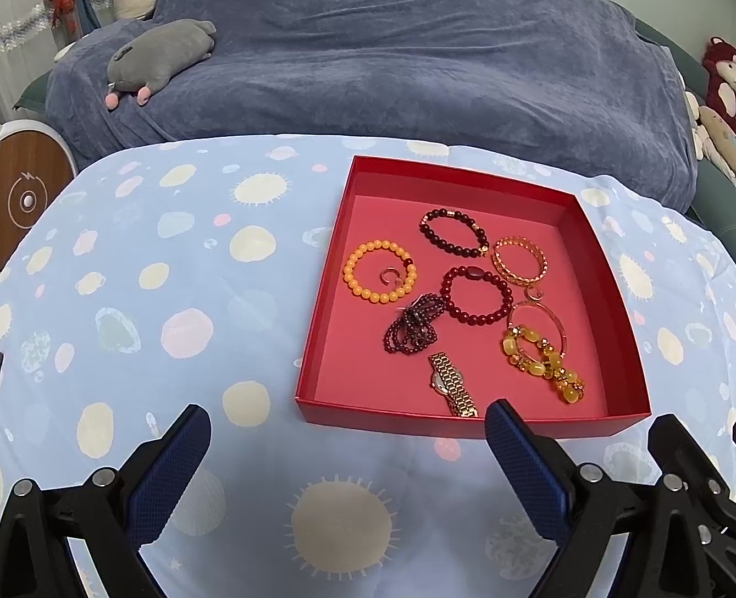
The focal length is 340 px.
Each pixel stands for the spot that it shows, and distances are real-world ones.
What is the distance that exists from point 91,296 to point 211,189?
0.186m

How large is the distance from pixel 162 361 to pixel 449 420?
211 millimetres

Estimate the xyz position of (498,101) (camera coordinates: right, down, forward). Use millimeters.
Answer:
(347, -513, 728)

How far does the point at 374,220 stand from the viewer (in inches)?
12.76

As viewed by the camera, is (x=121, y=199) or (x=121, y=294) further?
(x=121, y=199)

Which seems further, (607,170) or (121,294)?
(607,170)

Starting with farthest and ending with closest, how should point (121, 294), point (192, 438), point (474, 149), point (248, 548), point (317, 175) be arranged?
point (474, 149), point (317, 175), point (121, 294), point (248, 548), point (192, 438)

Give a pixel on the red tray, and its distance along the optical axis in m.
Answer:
(460, 421), 0.179 m

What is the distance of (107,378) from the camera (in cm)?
20.9

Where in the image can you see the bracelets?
(380, 279)

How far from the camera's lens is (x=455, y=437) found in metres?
0.203

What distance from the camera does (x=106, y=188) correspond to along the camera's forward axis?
36.8 cm

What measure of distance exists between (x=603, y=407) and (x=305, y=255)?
0.946ft

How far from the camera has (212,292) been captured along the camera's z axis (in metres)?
0.267

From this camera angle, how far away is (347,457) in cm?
19.6

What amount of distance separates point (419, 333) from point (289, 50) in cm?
115.5

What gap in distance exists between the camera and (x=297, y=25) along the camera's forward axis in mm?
888

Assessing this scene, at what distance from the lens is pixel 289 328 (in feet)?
0.820

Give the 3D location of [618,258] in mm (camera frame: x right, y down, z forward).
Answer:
(298, -49, 318)
